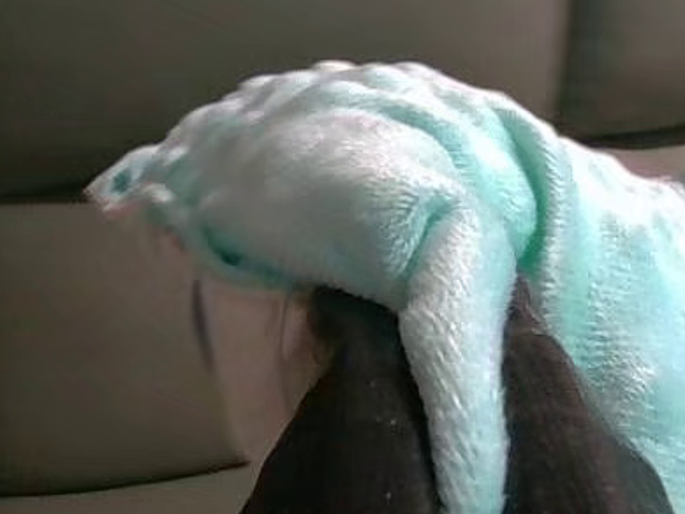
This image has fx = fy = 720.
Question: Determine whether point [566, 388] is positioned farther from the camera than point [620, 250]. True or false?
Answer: false

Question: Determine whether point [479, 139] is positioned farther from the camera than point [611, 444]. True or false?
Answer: true

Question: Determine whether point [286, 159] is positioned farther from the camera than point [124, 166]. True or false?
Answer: false

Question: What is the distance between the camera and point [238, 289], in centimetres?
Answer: 10.9

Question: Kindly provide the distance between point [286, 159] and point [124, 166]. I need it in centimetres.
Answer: 7.1

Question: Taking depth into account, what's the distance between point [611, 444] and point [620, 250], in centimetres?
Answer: 5.0

